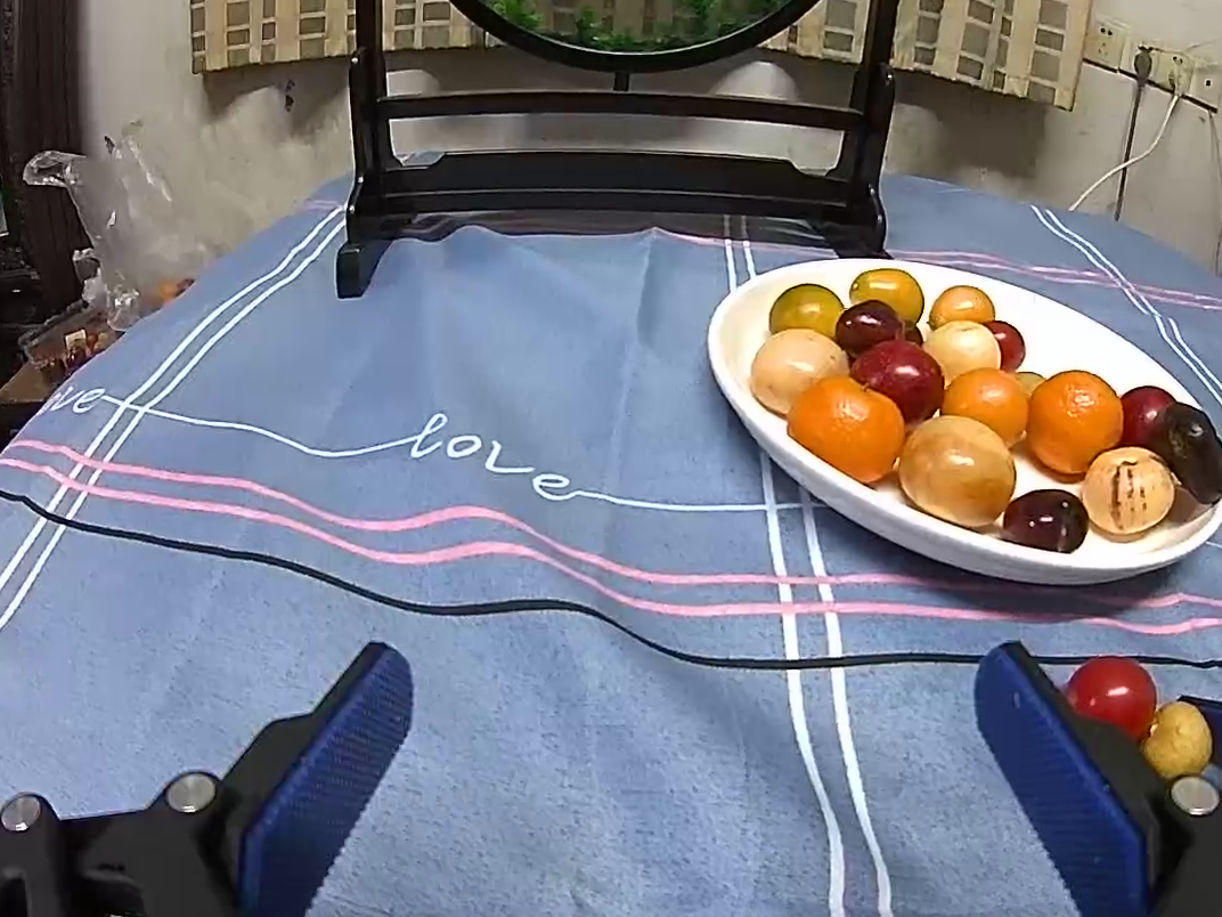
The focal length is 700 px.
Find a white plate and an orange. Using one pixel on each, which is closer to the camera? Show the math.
White plate: pixel (1061, 338), depth ~ 36.3 cm
Orange: pixel (839, 420), depth ~ 24.8 cm
Depths: 24.8 < 36.3
Answer: orange
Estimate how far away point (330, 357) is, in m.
0.322
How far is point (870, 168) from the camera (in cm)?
44.4
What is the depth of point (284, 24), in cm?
80.2
